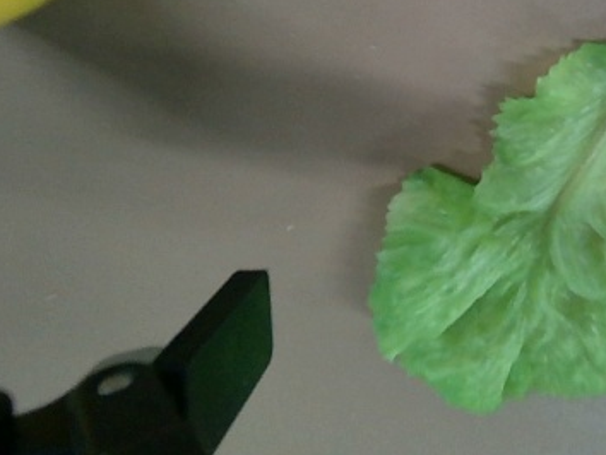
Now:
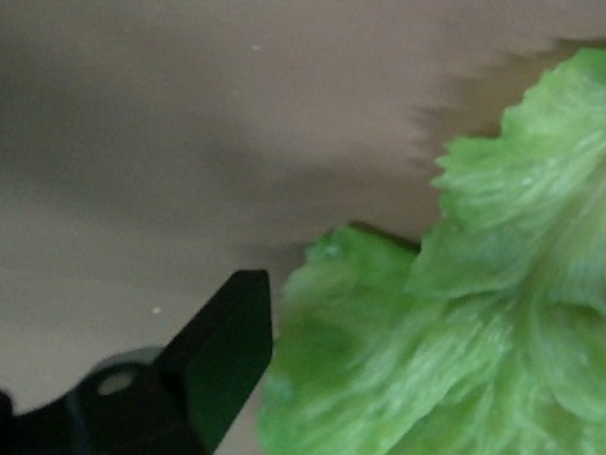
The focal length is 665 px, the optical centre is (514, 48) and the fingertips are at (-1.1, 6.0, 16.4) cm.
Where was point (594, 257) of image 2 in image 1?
[595, 187]
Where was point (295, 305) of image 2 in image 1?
[395, 218]
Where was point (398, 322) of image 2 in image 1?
[463, 230]
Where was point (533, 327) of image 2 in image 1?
[554, 240]
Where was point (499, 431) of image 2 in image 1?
[530, 315]
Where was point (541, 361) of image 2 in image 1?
[560, 264]
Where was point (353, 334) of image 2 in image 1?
[433, 236]
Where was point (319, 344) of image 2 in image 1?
[411, 243]
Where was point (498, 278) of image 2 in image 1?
[531, 202]
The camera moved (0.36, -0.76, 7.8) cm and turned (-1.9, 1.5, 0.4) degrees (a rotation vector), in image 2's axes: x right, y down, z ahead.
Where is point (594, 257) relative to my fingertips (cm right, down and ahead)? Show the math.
Same point in image 1: (595, 187)
Lens distortion: small
Corrected for the turn = (595, 187) rotated by (1.9, -1.5, -0.4) degrees = (578, 163)
Disparity in y = 163 - 257 = -94 px
Pixels from centre = 163 - 48 = 115 px
Depth = (focal length * move down - pixels from centre * move ahead) / disparity = (665 * (-0.76) - 115 * 7.8) / (-94) = (-505.4 - 897) / (-94) = -1402.4 / (-94) = 14.9 cm
Right of the camera = (x - centre x) * depth / focal length = (594 - 514) * 14.9 / 665 = 1.8 cm
Down from the camera = (y - centre y) * depth / focal length = (257 - 48) * 14.9 / 665 = 4.7 cm
Offset = (right, down, depth) - fingertips = (1.8, 4.7, 14.9) - (-1.1, 6.0, 16.4) = (2.9, -1.3, -1.5) cm
Between the fingers? maybe
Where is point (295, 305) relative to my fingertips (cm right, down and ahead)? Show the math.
Same point in image 1: (395, 218)
Lens distortion: small
Corrected for the turn = (395, 218) rotated by (1.9, -1.5, -0.4) degrees = (379, 196)
Disparity in y = 196 - 305 = -109 px
Pixels from centre = 196 - 48 = 148 px
Depth = (focal length * move down - pixels from centre * move ahead) / disparity = (665 * (-0.76) - 148 * 7.8) / (-109) = (-505.4 - 1154.4) / (-109) = -1659.8 / (-109) = 15.2 cm
Right of the camera = (x - centre x) * depth / focal length = (295 - 514) * 15.2 / 665 = -5.0 cm
Down from the camera = (y - centre y) * depth / focal length = (305 - 48) * 15.2 / 665 = 5.9 cm
Offset = (right, down, depth) - fingertips = (-5.0, 5.9, 15.2) - (-1.1, 6.0, 16.4) = (-3.9, -0.1, -1.2) cm
Between the fingers? maybe
